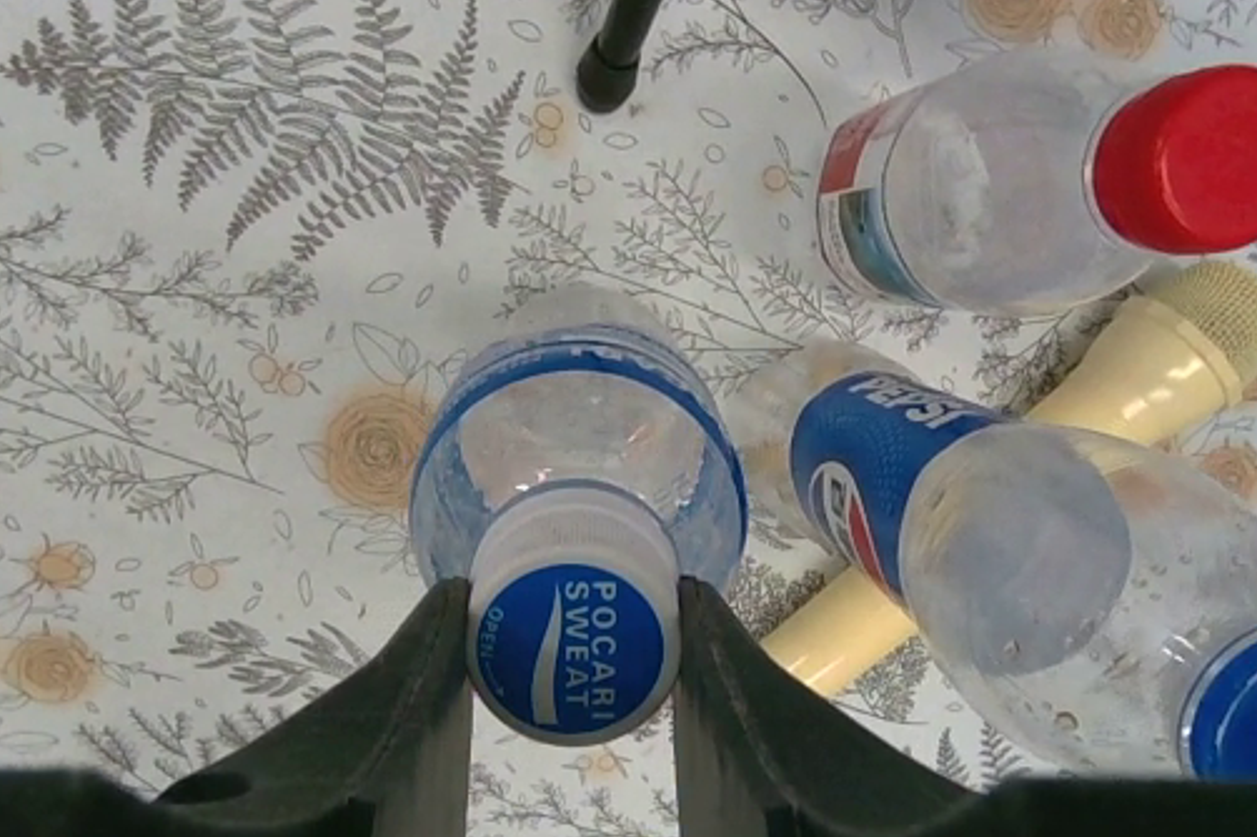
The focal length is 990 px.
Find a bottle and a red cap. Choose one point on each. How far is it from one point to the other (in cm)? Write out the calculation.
Bottle: pixel (1015, 186), depth ~ 20.7 cm
Red cap: pixel (1208, 156), depth ~ 16.6 cm
Difference across the image ~ 1.7 cm
Depth difference = 20.7 - 16.6 = 4.1 cm
Total distance = sqrt(difference across the image**2 + depth difference**2) = sqrt(1.7**2 + 4.1**2) = 4.4 cm
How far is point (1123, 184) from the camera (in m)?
0.176
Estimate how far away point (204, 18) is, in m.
0.299
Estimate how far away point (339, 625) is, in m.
0.353
